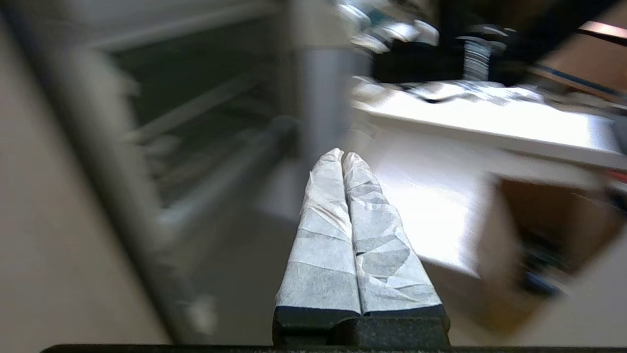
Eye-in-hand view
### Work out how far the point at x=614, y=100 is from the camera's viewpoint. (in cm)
92.3 cm.

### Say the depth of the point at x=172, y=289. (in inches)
22.7 in.

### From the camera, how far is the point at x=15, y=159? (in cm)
33.8 cm.

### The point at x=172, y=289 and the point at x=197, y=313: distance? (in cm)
10.4 cm.

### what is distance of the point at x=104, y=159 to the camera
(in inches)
15.9 in.

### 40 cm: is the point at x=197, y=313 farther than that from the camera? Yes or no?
Yes.

